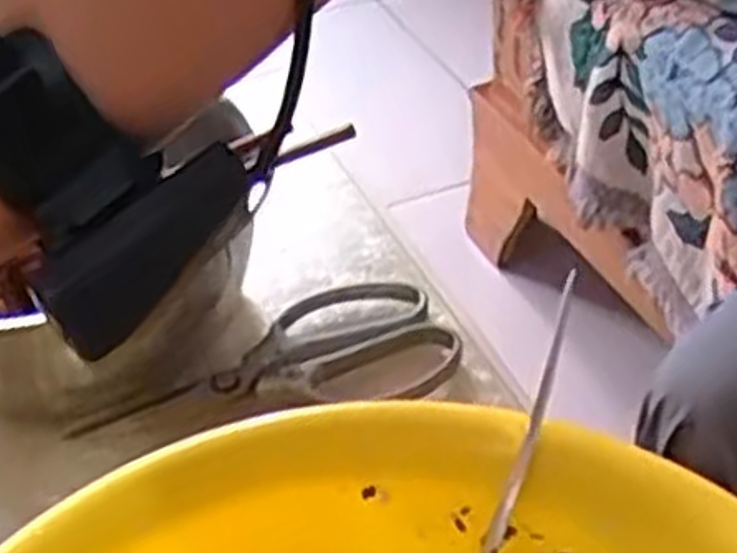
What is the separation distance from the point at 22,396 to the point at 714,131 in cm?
57.5

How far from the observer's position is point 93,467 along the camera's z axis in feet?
1.849

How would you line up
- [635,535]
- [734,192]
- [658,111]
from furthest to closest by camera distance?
1. [658,111]
2. [734,192]
3. [635,535]

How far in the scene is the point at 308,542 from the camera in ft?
1.376

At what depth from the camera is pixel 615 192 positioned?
40.93 inches

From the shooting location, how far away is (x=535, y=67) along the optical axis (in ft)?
3.777

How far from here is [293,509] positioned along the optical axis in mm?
413

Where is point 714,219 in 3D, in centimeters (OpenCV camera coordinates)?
(27.5, -4.5, 90.0)

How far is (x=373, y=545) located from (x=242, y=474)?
61mm

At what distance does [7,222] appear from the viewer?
301 millimetres

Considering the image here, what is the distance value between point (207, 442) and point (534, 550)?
12.6 centimetres

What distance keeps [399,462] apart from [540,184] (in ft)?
2.817

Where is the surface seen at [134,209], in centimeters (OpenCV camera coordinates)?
(-6.6, -1.9, 31.2)

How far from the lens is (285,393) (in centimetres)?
57.9

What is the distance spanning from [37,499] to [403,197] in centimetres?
97.4

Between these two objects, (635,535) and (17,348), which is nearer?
(635,535)

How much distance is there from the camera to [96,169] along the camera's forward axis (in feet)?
1.010

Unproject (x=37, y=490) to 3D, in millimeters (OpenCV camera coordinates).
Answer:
(-164, 106, 546)

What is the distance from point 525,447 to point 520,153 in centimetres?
87.7

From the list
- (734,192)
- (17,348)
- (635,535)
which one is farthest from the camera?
(734,192)

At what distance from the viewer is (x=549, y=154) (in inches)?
45.35

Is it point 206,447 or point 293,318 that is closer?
point 206,447

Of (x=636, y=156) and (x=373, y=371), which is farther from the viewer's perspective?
(x=636, y=156)
